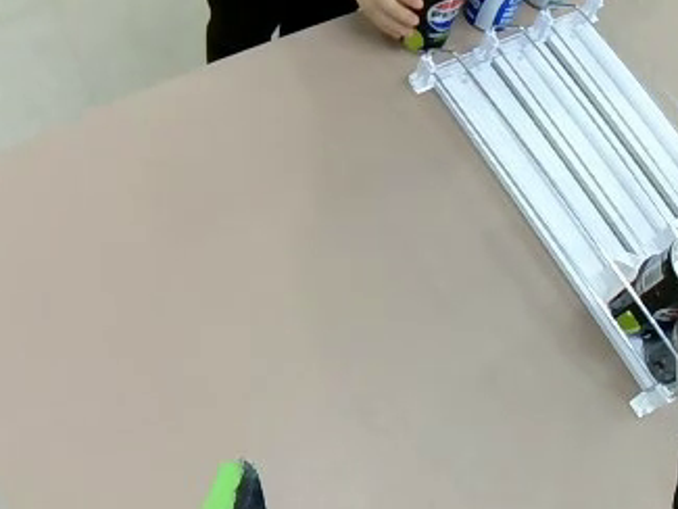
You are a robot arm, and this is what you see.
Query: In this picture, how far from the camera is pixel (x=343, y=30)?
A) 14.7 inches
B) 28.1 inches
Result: B
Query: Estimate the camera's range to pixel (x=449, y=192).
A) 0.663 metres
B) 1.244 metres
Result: A
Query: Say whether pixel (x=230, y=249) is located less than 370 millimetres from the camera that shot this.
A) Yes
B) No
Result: B
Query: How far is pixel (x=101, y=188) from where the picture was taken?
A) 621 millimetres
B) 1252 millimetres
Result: A
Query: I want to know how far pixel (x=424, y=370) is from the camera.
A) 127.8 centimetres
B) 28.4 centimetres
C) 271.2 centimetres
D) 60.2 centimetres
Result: D
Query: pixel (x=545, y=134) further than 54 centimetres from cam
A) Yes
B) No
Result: A
